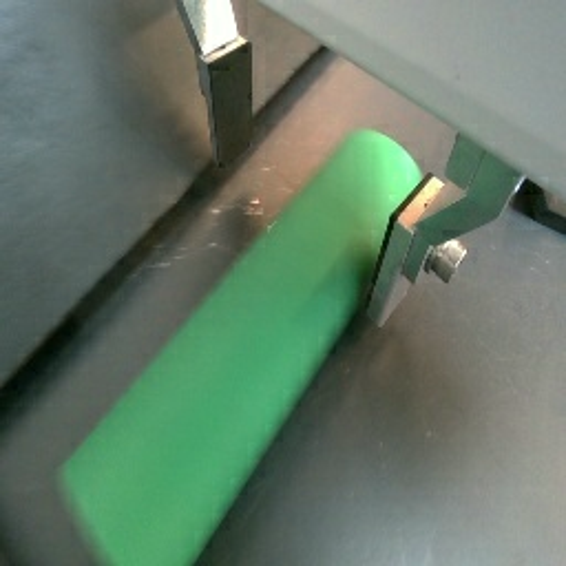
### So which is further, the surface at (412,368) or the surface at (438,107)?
the surface at (412,368)

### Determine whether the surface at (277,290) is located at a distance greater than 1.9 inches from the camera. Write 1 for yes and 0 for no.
1

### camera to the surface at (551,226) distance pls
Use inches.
6.4 inches

